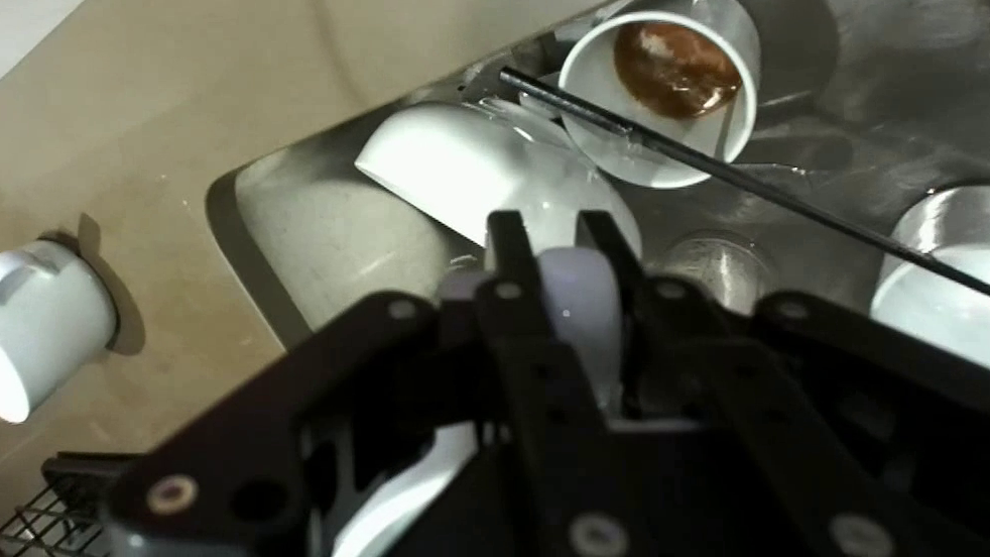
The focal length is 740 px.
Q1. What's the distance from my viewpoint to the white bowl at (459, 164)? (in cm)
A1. 34.0

